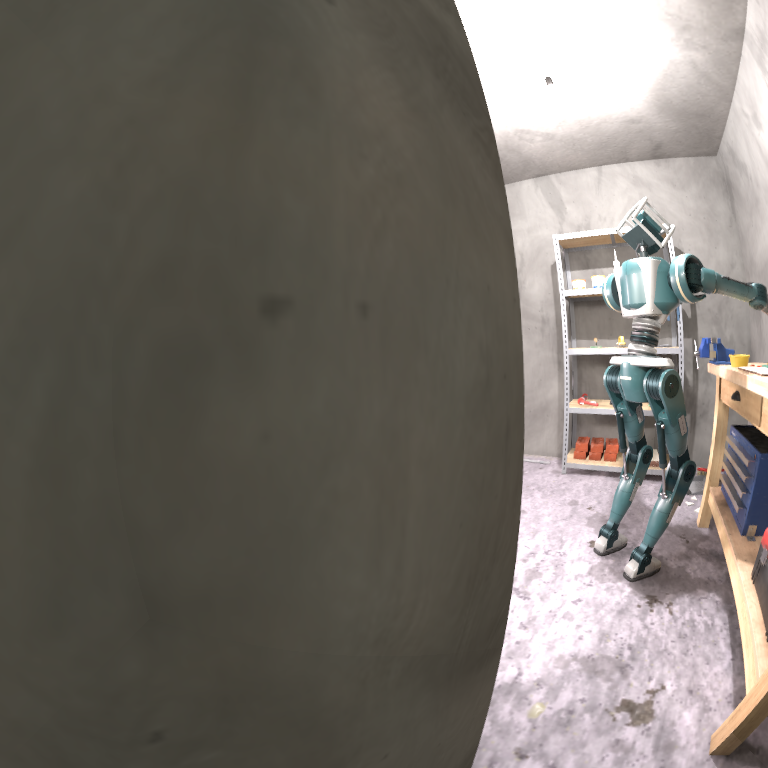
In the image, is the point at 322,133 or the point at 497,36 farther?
the point at 497,36

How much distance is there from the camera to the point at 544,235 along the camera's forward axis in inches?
101.36

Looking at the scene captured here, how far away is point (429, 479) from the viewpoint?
8.51 inches

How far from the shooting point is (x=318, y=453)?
0.486 feet

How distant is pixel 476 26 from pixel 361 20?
5.348ft

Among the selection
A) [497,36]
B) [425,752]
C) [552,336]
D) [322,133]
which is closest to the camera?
[322,133]

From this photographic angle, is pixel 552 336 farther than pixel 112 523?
Yes

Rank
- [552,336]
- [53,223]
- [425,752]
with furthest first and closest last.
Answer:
[552,336], [425,752], [53,223]

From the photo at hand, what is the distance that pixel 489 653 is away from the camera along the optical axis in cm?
35.3

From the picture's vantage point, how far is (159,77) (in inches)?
3.01

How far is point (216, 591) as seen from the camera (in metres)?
0.11

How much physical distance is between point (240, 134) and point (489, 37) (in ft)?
6.12

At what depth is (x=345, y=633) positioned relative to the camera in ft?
0.52

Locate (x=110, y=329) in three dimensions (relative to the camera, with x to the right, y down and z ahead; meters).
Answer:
(-0.084, -0.017, 0.083)

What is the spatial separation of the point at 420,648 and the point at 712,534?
1.99 meters

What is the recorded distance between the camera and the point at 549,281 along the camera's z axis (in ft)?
8.59

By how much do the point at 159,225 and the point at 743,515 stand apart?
1.73 metres

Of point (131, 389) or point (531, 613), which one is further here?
point (531, 613)

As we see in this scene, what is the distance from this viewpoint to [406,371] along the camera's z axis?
0.642 ft

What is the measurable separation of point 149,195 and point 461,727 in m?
0.65

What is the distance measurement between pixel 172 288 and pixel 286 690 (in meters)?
0.19

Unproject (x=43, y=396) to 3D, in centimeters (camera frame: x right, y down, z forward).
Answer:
(-9.9, 0.4, 6.6)

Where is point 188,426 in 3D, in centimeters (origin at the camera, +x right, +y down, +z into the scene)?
(-6.6, 1.4, 10.4)
